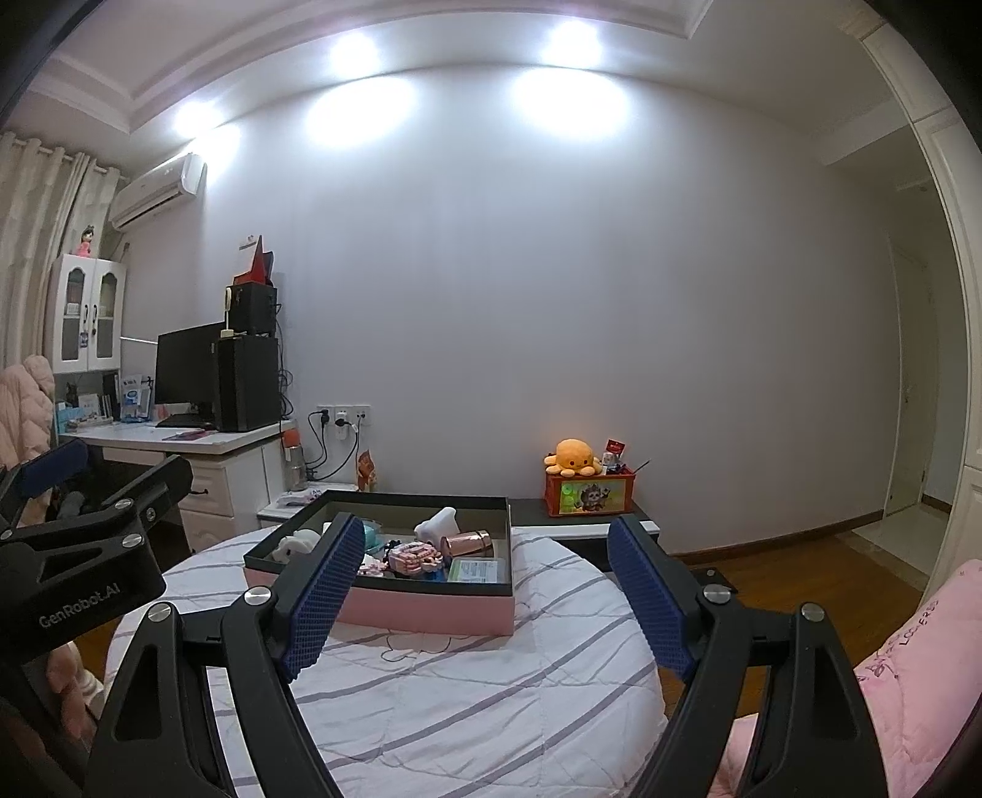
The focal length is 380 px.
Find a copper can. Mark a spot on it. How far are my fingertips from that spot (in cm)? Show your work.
Where the fingertips would meet: at (487, 525), depth ≈ 12.9 cm
Copper can: at (468, 544), depth ≈ 42.4 cm
Ahead = object depth - fingertip depth = 42.4 - 12.9 = 29.5 cm
Right of the fingertips ≈ -1.9 cm
Down from the fingertips ≈ 10.7 cm
Total distance = √(ahead² + right² + down²) = √(29.5² + (-1.9)² + 10.7²) = 31.4 cm
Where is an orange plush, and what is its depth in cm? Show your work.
Location: (574, 458)
Edges: (545, 459), (594, 457)
Apparent size = √((594 - 545)² + (459 - 457)²) = 49 px
Physical size ≈ 19.0 cm
Distance = focal length · physical size / apparent size = 380 · 19.0 / 49 = 147.3 cm
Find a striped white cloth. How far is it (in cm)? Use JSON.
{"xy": [557, 708], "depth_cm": 21.6}
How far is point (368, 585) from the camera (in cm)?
31.3
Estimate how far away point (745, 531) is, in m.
1.610
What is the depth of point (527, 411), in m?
1.547
